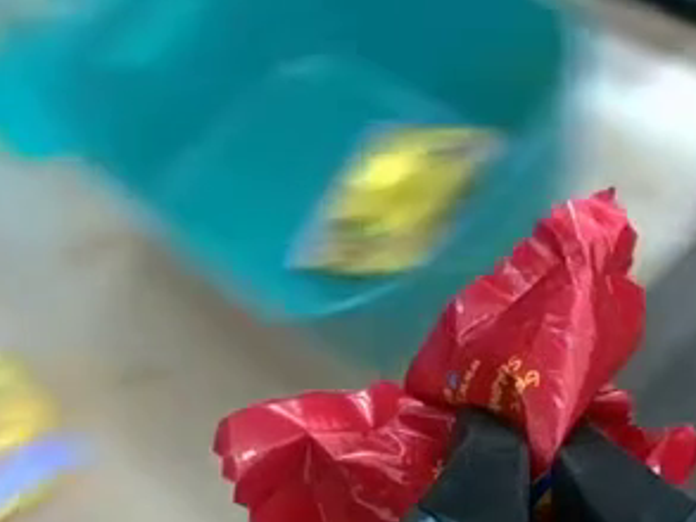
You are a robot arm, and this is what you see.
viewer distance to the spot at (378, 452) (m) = 0.107
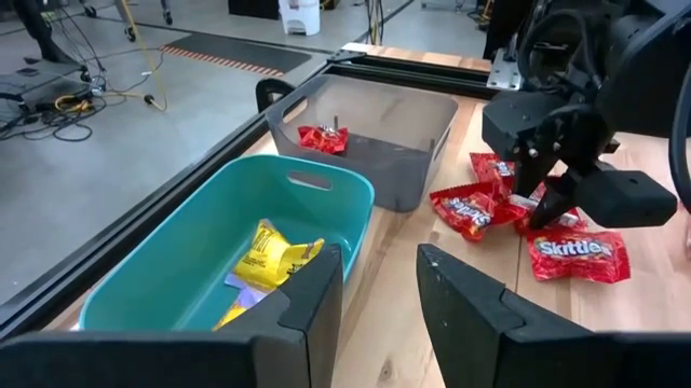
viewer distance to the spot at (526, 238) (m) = 0.348
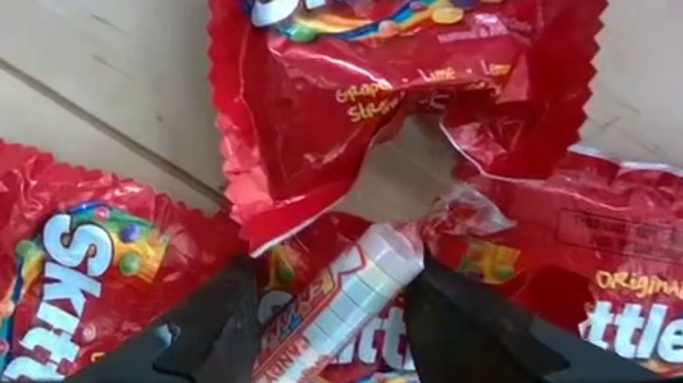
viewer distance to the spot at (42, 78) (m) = 0.100
